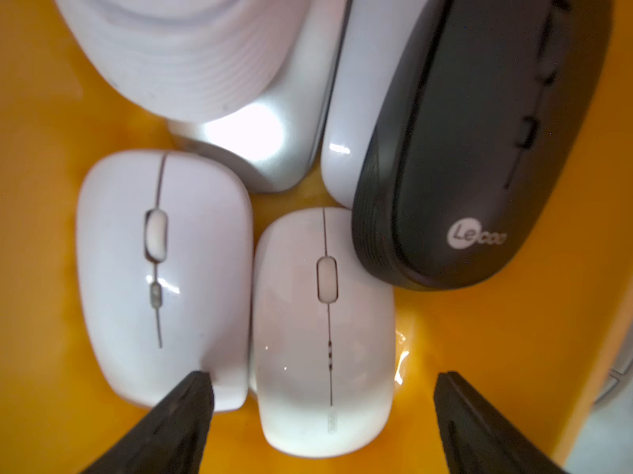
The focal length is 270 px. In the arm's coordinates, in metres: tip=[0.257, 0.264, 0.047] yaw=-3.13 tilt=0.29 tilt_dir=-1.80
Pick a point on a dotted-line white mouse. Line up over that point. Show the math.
Dotted-line white mouse: pixel (323, 320)
Spot straight below the gripper: (332, 373)
Offset right in the picture ≈ -0.003 m
Offset up in the picture ≈ 0.019 m
Picture right, in the arm's axes = (cos(yaw), sin(yaw)) = (cos(-3.13), sin(-3.13)) = (-1.000, -0.012)
Picture up, in the arm's axes = (-sin(yaw), cos(yaw)) = (0.012, -1.000)
Move = offset right × picture right + offset up × picture up = -0.003 × (-1.000, -0.012) + 0.019 × (0.012, -1.000) = (0.003, -0.019) m
Goal = tip + move = (0.257, 0.264) + (0.003, -0.019) = (0.260, 0.245) m
Length of the move = √(0.003² + (-0.019)²) = 0.019 m
Lined up to begin with (within 0.02 m)? 0.019 < 0.02, so yes
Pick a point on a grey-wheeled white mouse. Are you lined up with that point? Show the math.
Grey-wheeled white mouse: pixel (159, 266)
Spot straight below the gripper: (332, 373)
Offset right in the picture ≈ -0.060 m
Offset up in the picture ≈ 0.041 m
Picture right, in the arm's axes = (cos(yaw), sin(yaw)) = (cos(-3.13), sin(-3.13)) = (-1.000, -0.012)
Picture up, in the arm's axes = (-sin(yaw), cos(yaw)) = (0.012, -1.000)
Move = offset right × picture right + offset up × picture up = -0.060 × (-1.000, -0.012) + 0.041 × (0.012, -1.000) = (0.060, -0.040) m
Goal = tip + move = (0.257, 0.264) + (0.060, -0.040) = (0.317, 0.224) m
Length of the move = √(0.060² + (-0.040)²) = 0.072 m
Lined up (within 0.02 m)? 0.072 ≥ 0.02, so no
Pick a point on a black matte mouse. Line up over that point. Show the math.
Black matte mouse: pixel (467, 164)
Spot straight below the gripper: (332, 373)
Offset right in the picture ≈ 0.036 m
Offset up in the picture ≈ 0.072 m
Picture right, in the arm's axes = (cos(yaw), sin(yaw)) = (cos(-3.13), sin(-3.13)) = (-1.000, -0.012)
Picture up, in the arm's axes = (-sin(yaw), cos(yaw)) = (0.012, -1.000)
Move = offset right × picture right + offset up × picture up = 0.036 × (-1.000, -0.012) + 0.072 × (0.012, -1.000) = (-0.035, -0.072) m
Goal = tip + move = (0.257, 0.264) + (-0.035, -0.072) = (0.222, 0.192) m
Length of the move = √((-0.035)² + (-0.072)²) = 0.080 m
Lined up to begin with (within 0.02 m)? 0.080 ≥ 0.02, so no
